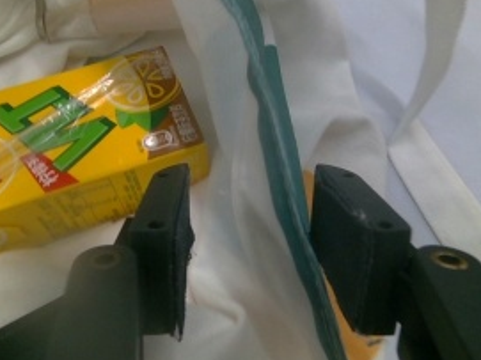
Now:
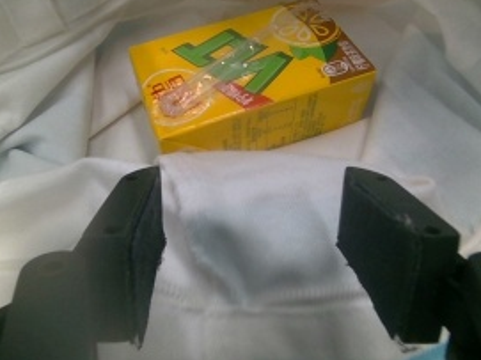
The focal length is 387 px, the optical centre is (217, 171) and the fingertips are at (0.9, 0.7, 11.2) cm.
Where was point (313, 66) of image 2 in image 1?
[134, 137]
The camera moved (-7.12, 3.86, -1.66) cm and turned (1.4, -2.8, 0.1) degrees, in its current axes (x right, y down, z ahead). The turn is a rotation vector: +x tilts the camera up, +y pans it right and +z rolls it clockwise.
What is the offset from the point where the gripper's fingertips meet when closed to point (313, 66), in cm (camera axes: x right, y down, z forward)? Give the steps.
Same point in image 1: (134, 137)
Lens distortion: small
Without the rotation = (134, 137) rotated by (-1.4, 2.8, -0.1) degrees = (154, 147)
Parallax in x = 154 - 313 = -159 px
Pixels from centre = 154 - 217 = -63 px
Depth = (focal length * move right - pixels from centre * move ahead) / parallax = (387 * (-7.12) - (-63) * (-1.66)) / (-159) = (-2755.44 - 104.58) / (-159) = -2860.02 / (-159) = 18.0 cm
Right of the camera = (x - centre x) * depth / focal length = (313 - 217) * 18.0 / 387 = 4.5 cm
Down from the camera = (y - centre y) * depth / focal length = (66 - 171) * 18.0 / 387 = -4.9 cm
From the fingertips = (right, down, depth) - fingertips = (4.5, -4.9, 18.0) - (0.9, 0.7, 11.2) = (3.6, -5.6, 6.8) cm
Between the fingers? no
